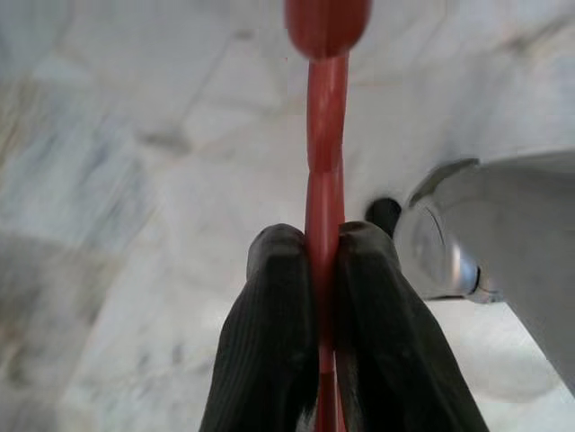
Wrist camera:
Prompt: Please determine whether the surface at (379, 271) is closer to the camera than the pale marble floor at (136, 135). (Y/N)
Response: Y.

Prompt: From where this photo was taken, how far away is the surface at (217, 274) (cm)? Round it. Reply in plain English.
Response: Along the camera's viewing axis, the surface at (217, 274) is 67 centimetres out.

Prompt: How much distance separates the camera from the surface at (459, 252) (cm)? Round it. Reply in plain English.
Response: From where the picture was taken, the surface at (459, 252) is about 24 centimetres away.

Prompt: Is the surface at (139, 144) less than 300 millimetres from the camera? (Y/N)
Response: N.

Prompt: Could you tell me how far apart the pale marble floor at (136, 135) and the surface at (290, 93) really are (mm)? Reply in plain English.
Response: Going straight from the pale marble floor at (136, 135) to the surface at (290, 93) covers 318 millimetres.

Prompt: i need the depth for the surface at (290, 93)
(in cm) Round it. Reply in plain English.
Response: The estimated depth of the surface at (290, 93) from the camera is 64 centimetres.

